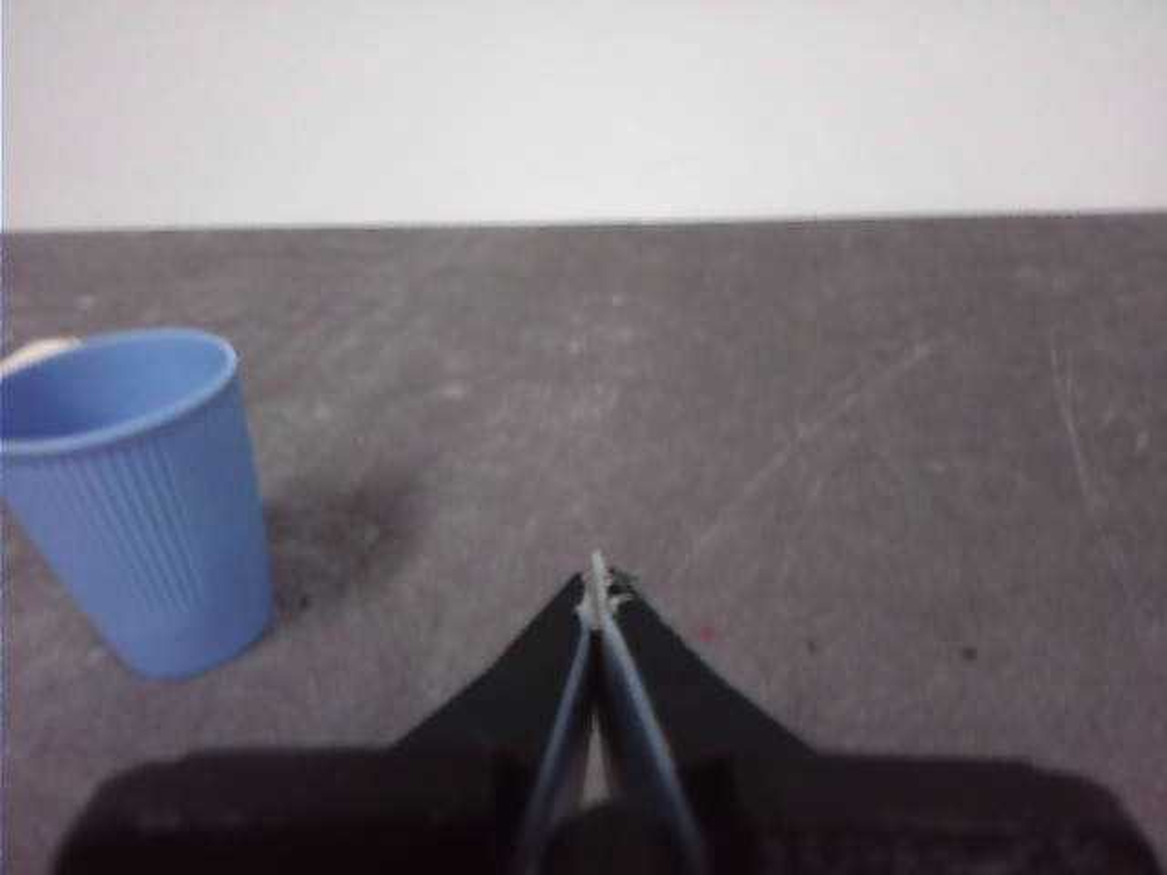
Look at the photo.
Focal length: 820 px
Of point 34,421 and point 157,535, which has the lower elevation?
Point 157,535.

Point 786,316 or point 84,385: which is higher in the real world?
Point 84,385.

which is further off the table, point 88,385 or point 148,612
Point 88,385.

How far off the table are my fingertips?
Roughly 127 mm.

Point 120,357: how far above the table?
Roughly 99 mm.

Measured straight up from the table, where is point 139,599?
Roughly 42 mm.

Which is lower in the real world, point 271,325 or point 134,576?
Point 271,325.

